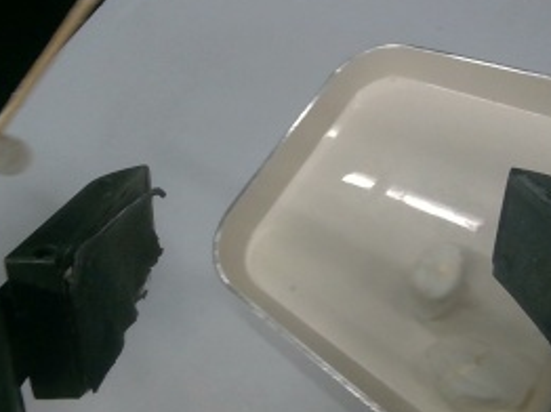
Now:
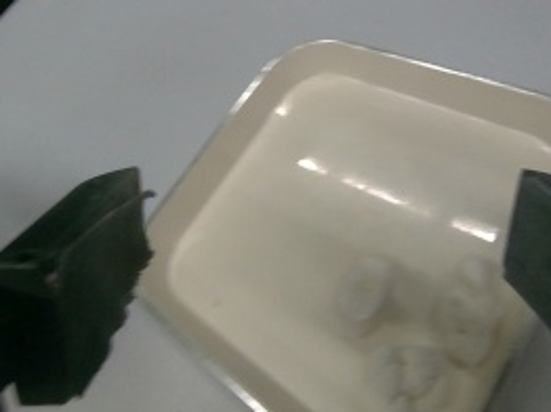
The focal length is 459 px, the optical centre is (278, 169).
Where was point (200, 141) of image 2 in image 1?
[273, 141]
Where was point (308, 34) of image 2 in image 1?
[374, 41]
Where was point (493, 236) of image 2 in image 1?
out of view
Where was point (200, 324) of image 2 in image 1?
[278, 306]
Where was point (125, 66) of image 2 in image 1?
[199, 73]
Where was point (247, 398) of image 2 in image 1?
[325, 366]
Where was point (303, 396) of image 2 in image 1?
[378, 373]
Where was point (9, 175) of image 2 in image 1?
[94, 172]
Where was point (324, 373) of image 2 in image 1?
[398, 352]
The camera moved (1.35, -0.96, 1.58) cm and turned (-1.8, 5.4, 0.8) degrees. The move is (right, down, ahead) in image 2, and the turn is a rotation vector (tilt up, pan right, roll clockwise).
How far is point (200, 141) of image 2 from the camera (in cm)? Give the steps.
In image 1: (273, 141)
Lens distortion: small
Corrected for the turn = (273, 141) rotated by (1.8, -5.4, -0.8) degrees = (229, 127)
Parallax in x = 229 - 200 = 29 px
Pixels from centre = 229 - 278 = -49 px
Depth = (focal length · move right - pixels from centre · move ahead) / parallax = (459 · 1.35 - (-49) · 1.58) / 29 = (619.65 - (-77.42)) / 29 = 697.07 / 29 = 24.0 cm
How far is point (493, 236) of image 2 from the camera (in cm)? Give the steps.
In image 1: out of view, so can't triangulate
Depth ≈ 16.9 cm
